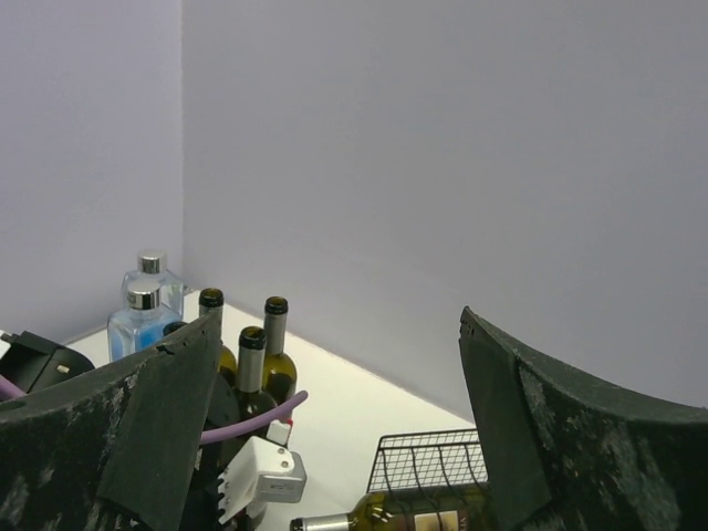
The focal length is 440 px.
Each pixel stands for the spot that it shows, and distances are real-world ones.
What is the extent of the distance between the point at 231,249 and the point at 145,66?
40.9 centimetres

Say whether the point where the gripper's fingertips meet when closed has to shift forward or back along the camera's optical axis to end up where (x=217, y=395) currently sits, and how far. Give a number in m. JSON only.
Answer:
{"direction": "forward", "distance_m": 0.192}

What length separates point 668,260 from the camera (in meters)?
0.60

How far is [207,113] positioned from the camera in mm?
926

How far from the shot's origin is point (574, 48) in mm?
581

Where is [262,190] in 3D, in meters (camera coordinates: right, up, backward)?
(-0.199, 0.162, -0.917)

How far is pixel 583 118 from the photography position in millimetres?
601

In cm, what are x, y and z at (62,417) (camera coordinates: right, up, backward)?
(-4.9, -2.5, -7.1)

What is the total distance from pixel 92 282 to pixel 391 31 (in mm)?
756

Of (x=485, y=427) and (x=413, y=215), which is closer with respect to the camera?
(x=485, y=427)

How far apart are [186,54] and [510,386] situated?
1.02 m

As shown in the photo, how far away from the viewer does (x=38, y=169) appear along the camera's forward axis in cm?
73.3

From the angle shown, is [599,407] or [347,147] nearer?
[599,407]

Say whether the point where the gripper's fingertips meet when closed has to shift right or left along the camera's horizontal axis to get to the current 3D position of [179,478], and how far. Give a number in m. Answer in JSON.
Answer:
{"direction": "left", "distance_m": 0.041}

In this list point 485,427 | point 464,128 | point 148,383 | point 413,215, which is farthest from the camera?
point 413,215

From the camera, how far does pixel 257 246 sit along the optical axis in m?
0.97

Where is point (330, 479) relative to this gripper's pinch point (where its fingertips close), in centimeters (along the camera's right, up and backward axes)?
(-3.4, -29.9, -50.1)

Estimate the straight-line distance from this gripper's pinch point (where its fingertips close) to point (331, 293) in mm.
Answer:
761

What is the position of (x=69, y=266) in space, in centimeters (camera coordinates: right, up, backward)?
(-56.1, 0.4, -83.8)

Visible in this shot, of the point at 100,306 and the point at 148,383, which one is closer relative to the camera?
the point at 148,383

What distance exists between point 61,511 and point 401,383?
0.85m

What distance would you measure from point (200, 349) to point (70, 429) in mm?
58

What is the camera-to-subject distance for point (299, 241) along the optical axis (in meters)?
0.91

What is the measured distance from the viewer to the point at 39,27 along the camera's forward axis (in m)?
0.67

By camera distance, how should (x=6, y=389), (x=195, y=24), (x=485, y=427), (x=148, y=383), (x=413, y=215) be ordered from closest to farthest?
(x=148, y=383) → (x=485, y=427) → (x=6, y=389) → (x=413, y=215) → (x=195, y=24)

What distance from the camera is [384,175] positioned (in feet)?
2.53

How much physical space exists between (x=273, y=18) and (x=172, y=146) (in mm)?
363
